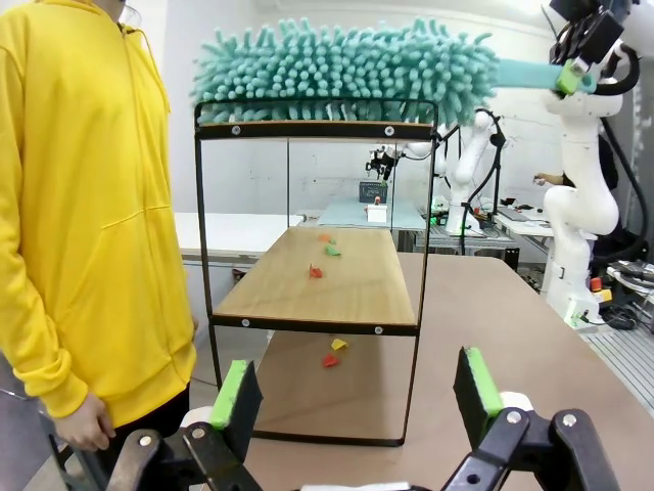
Range to the duster at pixel 347,72 (inches)? Answer: 11.2 inches
Camera-to-pixel 418,228 range (inches)? Answer: 77.0 inches
What's the distance to pixel 237,163 from the camera position (inches)? Answer: 120.6 inches
How far off is pixel 436,51 from whoever took this picture (inches)? Answer: 10.9 inches
I'd like the distance from the camera to pixel 139,68. (in inches) Answer: 18.3 inches
Which object lies further away from the lens, pixel 161,264 or pixel 10,191? Answer: pixel 161,264
